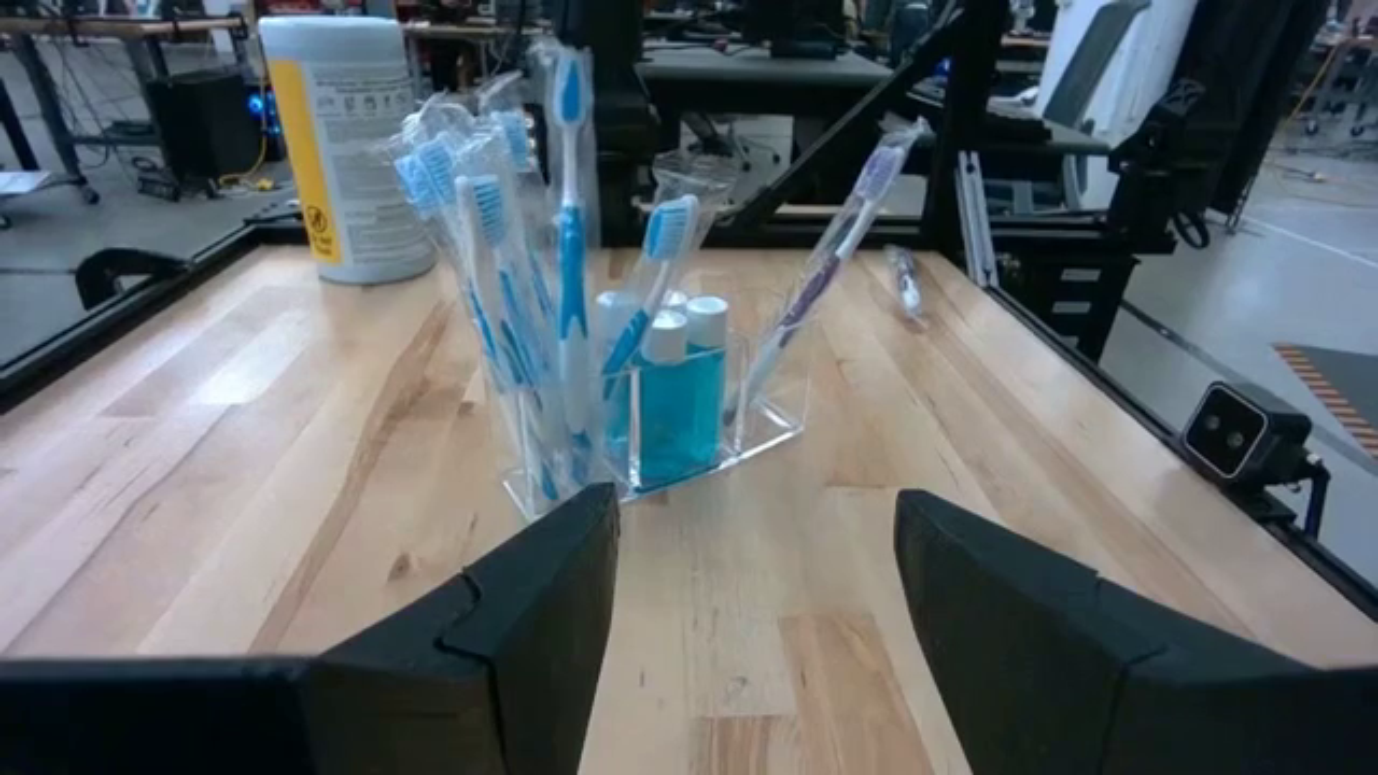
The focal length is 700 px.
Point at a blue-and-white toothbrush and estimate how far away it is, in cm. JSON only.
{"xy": [571, 93], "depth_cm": 27.7}
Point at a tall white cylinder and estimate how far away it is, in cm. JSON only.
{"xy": [336, 54], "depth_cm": 54.6}
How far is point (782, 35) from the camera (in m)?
1.150
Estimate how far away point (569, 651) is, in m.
0.080
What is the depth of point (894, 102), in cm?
76.0
